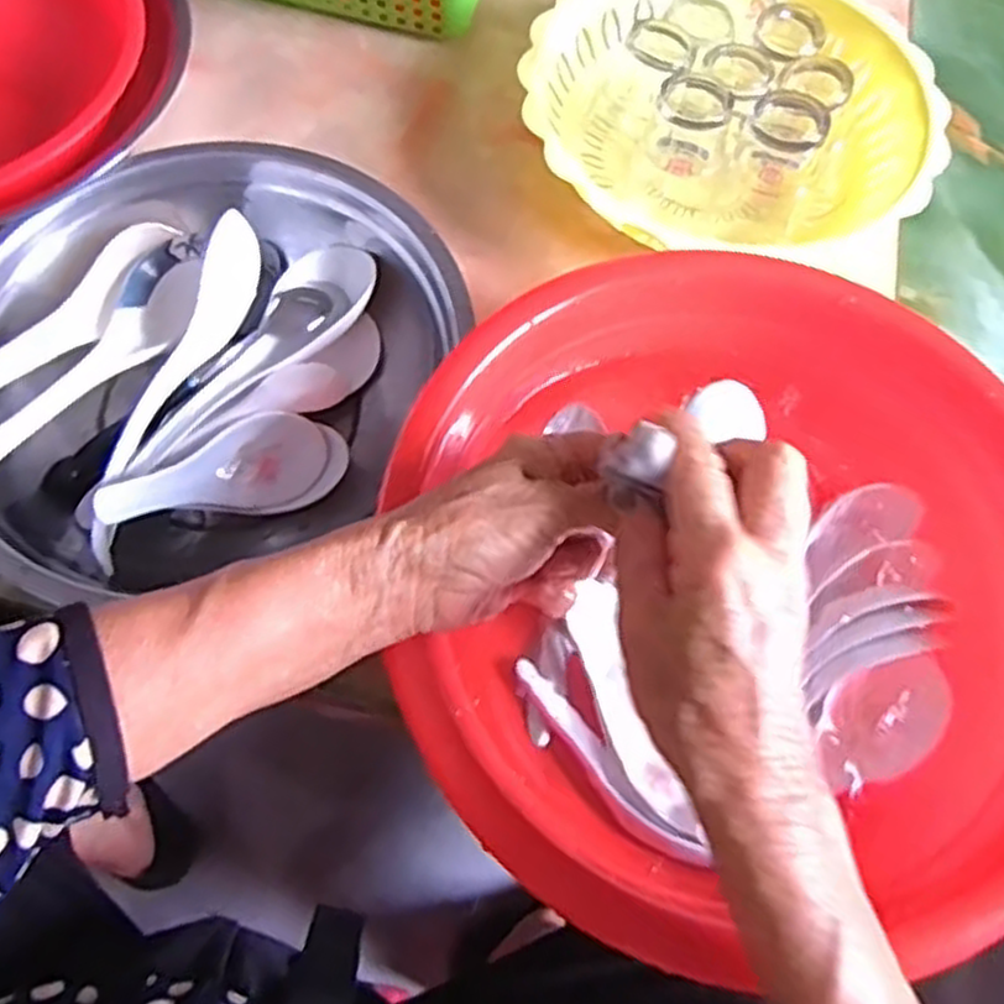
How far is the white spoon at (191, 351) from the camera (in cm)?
47.4
